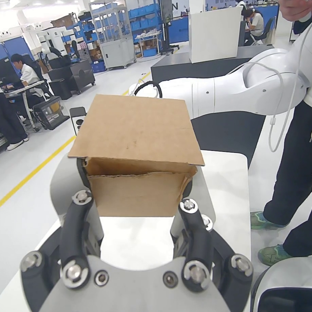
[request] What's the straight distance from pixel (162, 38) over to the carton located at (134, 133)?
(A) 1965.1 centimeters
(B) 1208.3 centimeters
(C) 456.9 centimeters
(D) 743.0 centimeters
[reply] (D) 743.0 centimeters
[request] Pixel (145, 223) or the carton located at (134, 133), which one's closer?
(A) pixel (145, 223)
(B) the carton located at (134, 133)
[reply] (B) the carton located at (134, 133)
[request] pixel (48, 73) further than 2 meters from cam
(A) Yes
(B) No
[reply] (A) Yes
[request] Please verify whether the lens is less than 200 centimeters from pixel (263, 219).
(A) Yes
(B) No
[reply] (A) Yes
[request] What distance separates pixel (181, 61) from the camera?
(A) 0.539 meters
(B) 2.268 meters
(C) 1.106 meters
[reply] (C) 1.106 meters
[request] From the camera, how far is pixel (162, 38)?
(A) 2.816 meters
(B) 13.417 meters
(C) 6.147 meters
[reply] (C) 6.147 meters
